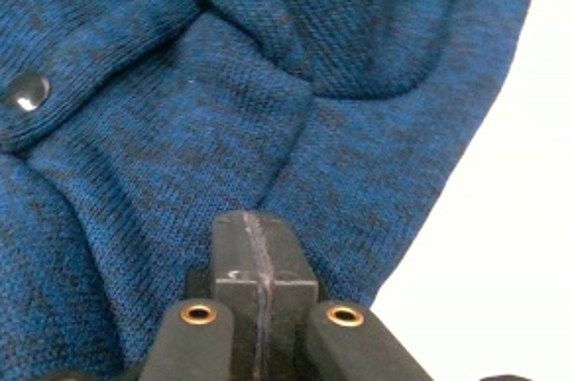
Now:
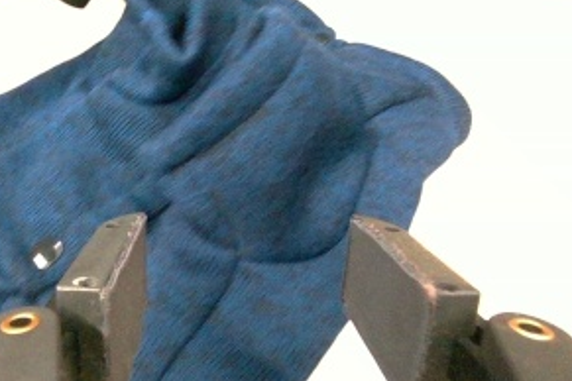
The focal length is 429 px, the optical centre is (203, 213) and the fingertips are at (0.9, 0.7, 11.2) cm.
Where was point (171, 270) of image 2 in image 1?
[230, 114]
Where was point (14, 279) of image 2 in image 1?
out of view
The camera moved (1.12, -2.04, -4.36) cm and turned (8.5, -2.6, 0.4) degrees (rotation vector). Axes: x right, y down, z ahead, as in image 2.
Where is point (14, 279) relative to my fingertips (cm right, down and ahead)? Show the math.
In image 1: out of view, so can't triangulate
Depth: about 16.3 cm
Right of the camera = (x - centre x) * depth / focal length = (14 - 203) * 16.3 / 429 = -7.2 cm
Down from the camera = (y - centre y) * depth / focal length = (279 - 213) * 16.3 / 429 = 2.5 cm
Offset = (right, down, depth) - fingertips = (-7.2, 2.5, 16.3) - (0.9, 0.7, 11.2) = (-8.1, 1.8, 5.1) cm
If I closed now, would that point be between the fingertips? no
